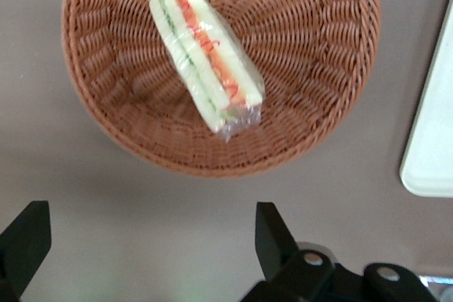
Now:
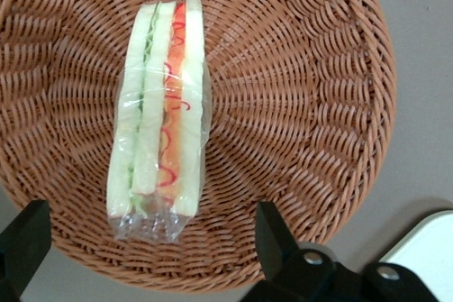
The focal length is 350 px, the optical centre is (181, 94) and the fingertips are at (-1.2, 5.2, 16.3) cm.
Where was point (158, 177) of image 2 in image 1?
[227, 94]
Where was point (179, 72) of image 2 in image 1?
[199, 25]
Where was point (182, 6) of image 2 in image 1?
out of view
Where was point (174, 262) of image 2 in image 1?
[283, 140]
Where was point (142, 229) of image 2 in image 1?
[236, 127]
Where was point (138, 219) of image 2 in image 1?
[232, 123]
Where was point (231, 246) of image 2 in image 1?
[314, 107]
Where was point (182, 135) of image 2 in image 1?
[225, 61]
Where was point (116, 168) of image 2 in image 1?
[201, 104]
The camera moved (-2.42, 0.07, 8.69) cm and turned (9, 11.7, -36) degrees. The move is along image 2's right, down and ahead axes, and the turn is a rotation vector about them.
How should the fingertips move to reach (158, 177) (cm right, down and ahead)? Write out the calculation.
In image 1: (227, 94)
Lens distortion: small
Without the rotation = (227, 94) rotated by (-9, -11.7, 36) degrees = (134, 151)
Disparity in y = 151 − 177 = -26 px
Pixels from centre = 151 − 94 = 57 px
Depth = (focal length × move down − pixels from centre × move ahead) ÷ disparity = (350 × 0.07 − 57 × 8.69) ÷ (-26) = (24.5 − 495.33) ÷ (-26) = -470.83 ÷ (-26) = 18.1 cm
Right of the camera = (x − centre x) × depth ÷ focal length = (158 − 181) × 18.1 ÷ 350 = -1.2 cm
Down from the camera = (y − centre y) × depth ÷ focal length = (177 − 94) × 18.1 ÷ 350 = 4.3 cm
Offset = (right, down, depth) − fingertips = (-1.2, 4.3, 18.1) − (-1.2, 5.2, 16.3) = (0.0, -0.9, 1.8) cm
Between the fingers? no
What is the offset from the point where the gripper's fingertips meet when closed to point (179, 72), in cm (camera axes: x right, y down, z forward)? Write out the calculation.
In image 1: (199, 25)
Lens distortion: small
Without the rotation = (199, 25) rotated by (-9, -11.7, 36) degrees = (152, 79)
Disparity in x = 152 − 179 = -27 px
Pixels from centre = 152 − 181 = -29 px
Depth = (focal length × move right − pixels from centre × move ahead) ÷ disparity = (350 × (-2.42) − (-29) × 8.69) ÷ (-27) = (-847 − (-252.01)) ÷ (-27) = -594.99 ÷ (-27) = 22.0 cm
Right of the camera = (x − centre x) × depth ÷ focal length = (179 − 181) × 22.0 ÷ 350 = -0.1 cm
Down from the camera = (y − centre y) × depth ÷ focal length = (72 − 94) × 22.0 ÷ 350 = -1.4 cm
Offset = (right, down, depth) − fingertips = (-0.1, -1.4, 22.0) − (-1.2, 5.2, 16.3) = (1.1, -6.6, 5.7) cm
Between the fingers? no
